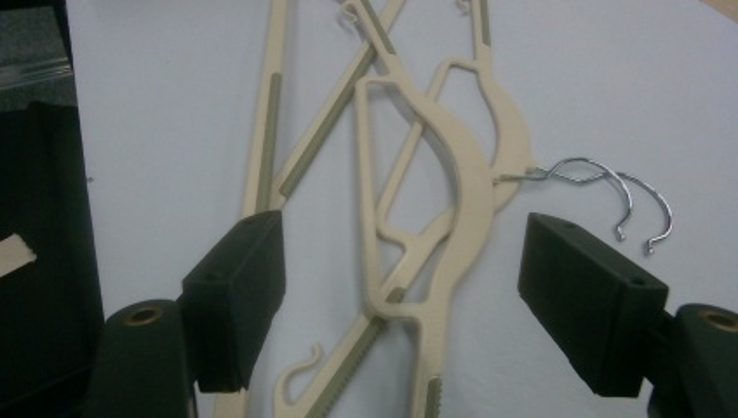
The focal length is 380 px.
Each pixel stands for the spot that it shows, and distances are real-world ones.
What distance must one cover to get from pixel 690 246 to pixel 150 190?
288 millimetres

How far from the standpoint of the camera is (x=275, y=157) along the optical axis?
21.4cm

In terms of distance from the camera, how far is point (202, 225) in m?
0.188

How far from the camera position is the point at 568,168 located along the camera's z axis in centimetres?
22.5

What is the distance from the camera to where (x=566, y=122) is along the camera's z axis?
245 mm

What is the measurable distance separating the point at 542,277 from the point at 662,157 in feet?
0.681

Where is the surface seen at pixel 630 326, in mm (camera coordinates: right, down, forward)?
(48, 22, 69)

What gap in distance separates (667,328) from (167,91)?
263 millimetres

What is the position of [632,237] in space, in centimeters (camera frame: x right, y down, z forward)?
(14.2, 1.6, 20.2)

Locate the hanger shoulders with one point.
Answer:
[462, 164]

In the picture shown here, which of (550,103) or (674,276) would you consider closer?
(674,276)

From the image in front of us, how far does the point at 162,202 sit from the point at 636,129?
0.290 meters

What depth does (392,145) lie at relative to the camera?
0.735ft

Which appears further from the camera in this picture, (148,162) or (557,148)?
(557,148)

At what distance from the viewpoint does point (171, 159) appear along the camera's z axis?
8.20 inches

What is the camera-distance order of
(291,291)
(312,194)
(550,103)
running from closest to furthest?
(291,291) < (312,194) < (550,103)

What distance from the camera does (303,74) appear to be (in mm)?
252

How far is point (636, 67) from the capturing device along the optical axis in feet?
0.925
